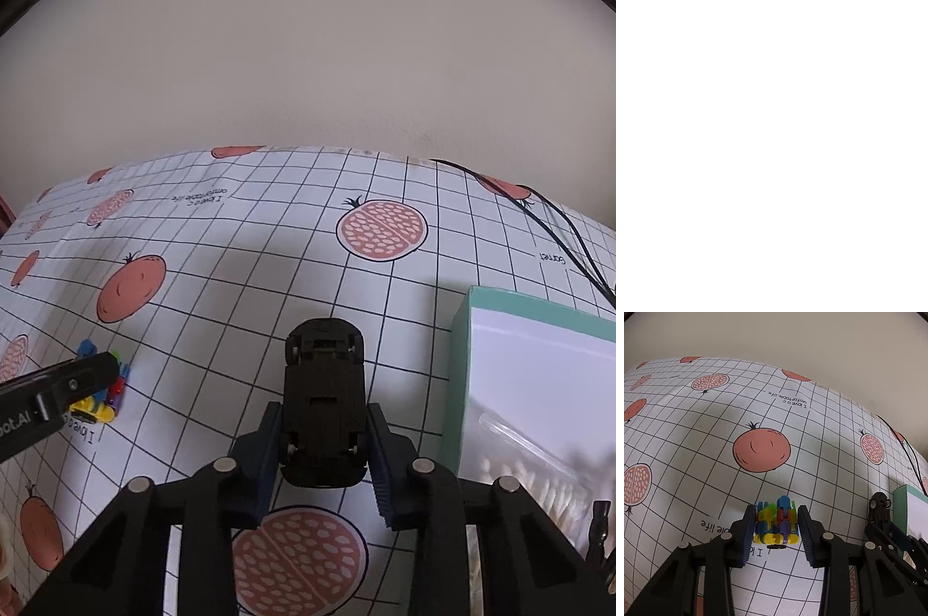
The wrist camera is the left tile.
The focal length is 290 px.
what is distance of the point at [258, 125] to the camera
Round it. 12 inches.
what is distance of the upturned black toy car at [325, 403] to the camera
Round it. 4 inches.
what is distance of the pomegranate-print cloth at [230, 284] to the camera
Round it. 7 inches.
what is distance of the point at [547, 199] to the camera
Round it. 8 inches.
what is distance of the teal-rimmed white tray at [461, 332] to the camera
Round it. 5 inches.
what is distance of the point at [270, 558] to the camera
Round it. 4 inches.
